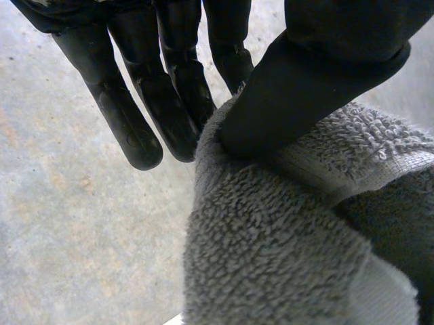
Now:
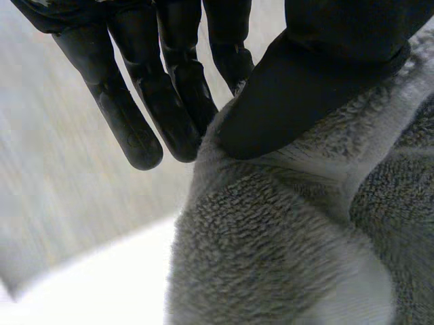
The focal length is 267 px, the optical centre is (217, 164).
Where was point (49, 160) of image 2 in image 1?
[61, 281]
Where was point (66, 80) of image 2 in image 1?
[74, 214]
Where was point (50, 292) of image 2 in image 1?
out of view
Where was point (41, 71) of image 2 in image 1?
[56, 210]
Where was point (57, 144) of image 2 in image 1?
[68, 266]
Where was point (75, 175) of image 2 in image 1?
[82, 290]
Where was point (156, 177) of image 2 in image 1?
[152, 282]
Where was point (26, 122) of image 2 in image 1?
[42, 252]
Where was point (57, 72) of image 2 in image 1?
[68, 208]
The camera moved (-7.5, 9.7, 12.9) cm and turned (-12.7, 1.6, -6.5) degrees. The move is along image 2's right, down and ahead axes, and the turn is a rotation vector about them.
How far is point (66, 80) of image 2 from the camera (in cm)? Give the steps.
Match in image 1: (74, 214)
Lens distortion: small
Corrected for the turn = (74, 214) rotated by (12.7, -1.6, 6.5) degrees = (64, 138)
Disparity in y = 138 - 80 = 58 px
Pixels from centre = 138 - 164 = -26 px
Depth = (focal length * move down - pixels from centre * move ahead) / disparity = (267 * 9.7 - (-26) * 12.9) / 58 = (2589.9 - (-335.4)) / 58 = 2925.3 / 58 = 50.4 cm
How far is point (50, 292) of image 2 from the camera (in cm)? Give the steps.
Match in image 1: out of view, so can't triangulate
Depth by eye ≈ 49.5 cm
